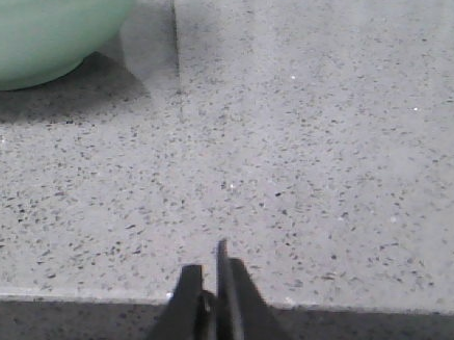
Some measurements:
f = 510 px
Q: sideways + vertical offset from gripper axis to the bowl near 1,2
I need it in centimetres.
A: Left 9.2 centimetres; up 5.7 centimetres
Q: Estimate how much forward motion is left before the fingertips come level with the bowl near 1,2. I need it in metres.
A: 0.135 metres
